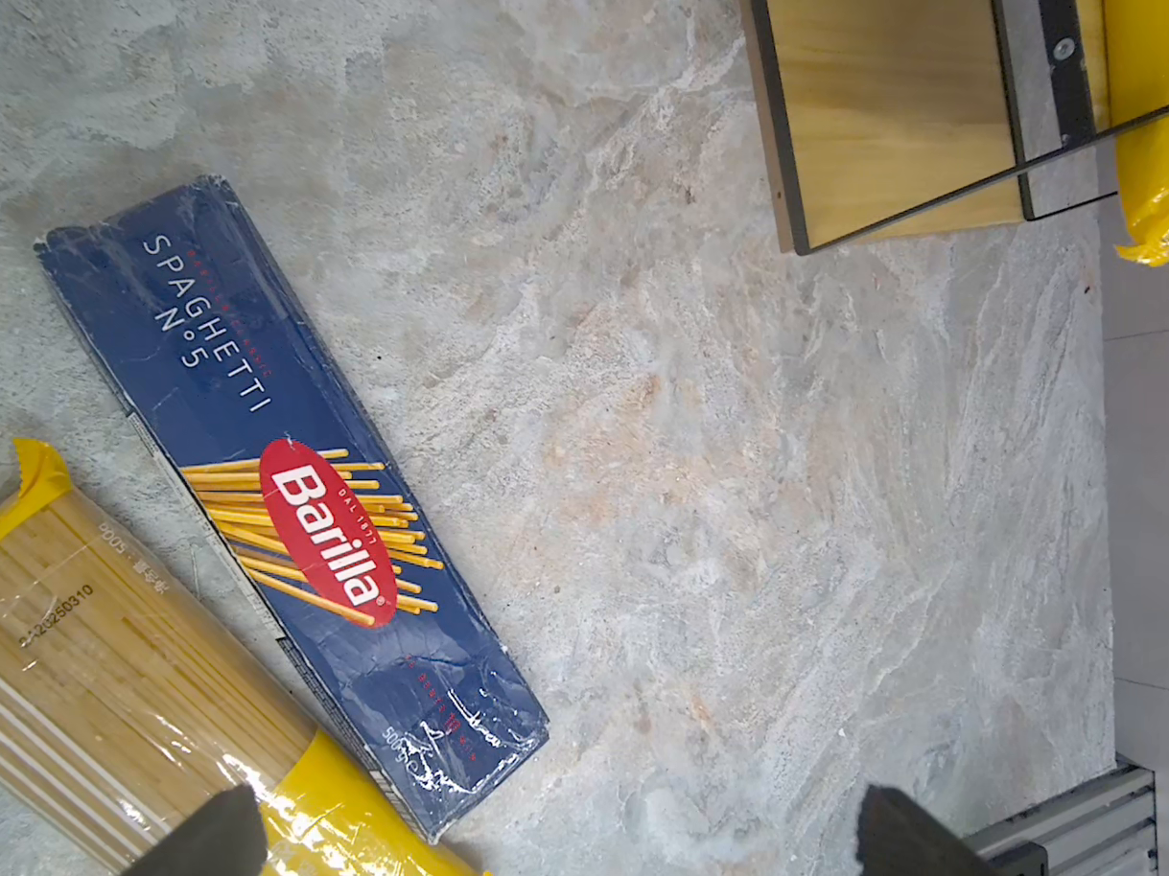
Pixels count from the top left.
Query: Length of the Barilla box near (184, 310), in m?
Result: Somewhere around 0.270 m.
Query: What's the z-distance of the Barilla box near (184, 310) from the camera, in m?
Result: It's about 0.245 m away.
